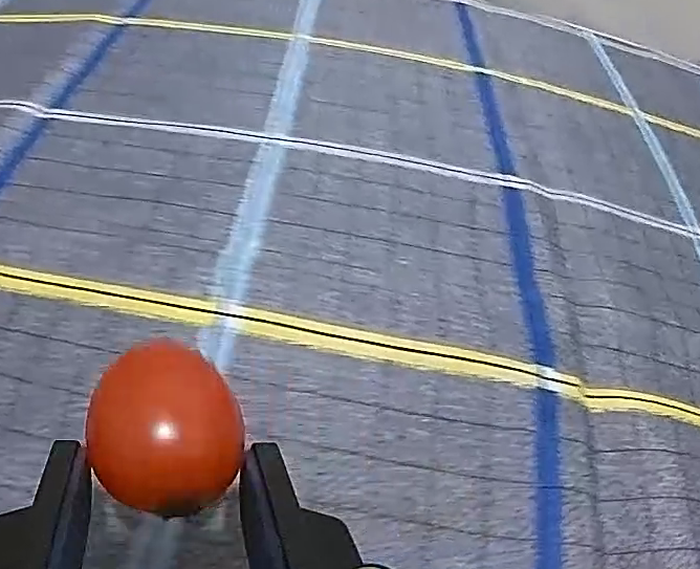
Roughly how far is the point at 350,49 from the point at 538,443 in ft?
0.802

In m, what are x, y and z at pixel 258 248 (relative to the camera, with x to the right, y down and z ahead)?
(-0.032, -0.012, 0.223)

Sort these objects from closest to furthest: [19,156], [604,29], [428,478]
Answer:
1. [428,478]
2. [19,156]
3. [604,29]

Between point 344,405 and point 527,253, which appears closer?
point 344,405

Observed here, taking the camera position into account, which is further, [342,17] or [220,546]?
[342,17]

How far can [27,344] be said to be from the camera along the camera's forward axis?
177 mm

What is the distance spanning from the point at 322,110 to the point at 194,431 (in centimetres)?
22.1

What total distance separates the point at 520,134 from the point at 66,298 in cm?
22.7

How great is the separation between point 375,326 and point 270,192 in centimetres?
7.4

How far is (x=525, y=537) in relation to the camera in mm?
164

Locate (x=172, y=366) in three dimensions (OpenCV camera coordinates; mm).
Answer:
(-30, 14, 104)

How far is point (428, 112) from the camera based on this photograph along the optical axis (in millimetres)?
309

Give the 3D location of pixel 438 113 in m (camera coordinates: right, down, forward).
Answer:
(0.046, -0.083, 0.310)

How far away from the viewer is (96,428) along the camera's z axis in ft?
0.332

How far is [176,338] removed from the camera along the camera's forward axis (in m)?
0.189

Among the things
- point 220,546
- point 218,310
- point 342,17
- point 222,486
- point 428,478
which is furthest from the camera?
point 342,17

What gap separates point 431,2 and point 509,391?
1.045 ft

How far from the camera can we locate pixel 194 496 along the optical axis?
3.96 inches

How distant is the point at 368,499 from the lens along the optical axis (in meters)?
0.164

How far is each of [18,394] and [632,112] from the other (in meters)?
0.360

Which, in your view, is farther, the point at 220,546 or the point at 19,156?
the point at 19,156

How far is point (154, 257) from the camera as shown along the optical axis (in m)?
0.211

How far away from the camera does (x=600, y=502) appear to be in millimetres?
176
